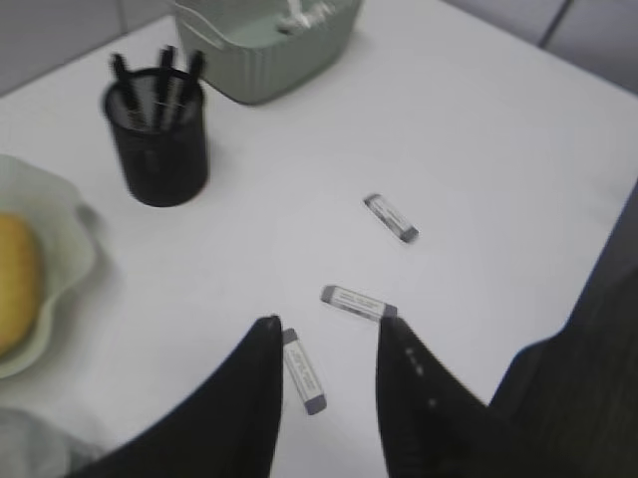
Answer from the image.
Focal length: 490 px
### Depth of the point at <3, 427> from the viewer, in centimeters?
25 cm or so.

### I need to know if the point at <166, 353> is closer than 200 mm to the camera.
No

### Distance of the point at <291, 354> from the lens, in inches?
The camera is 15 in from the point at <291, 354>.

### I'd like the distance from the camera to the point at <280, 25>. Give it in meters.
It's 0.59 m away.

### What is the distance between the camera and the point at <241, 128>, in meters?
It's 0.49 m away.

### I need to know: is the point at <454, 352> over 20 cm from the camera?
Yes

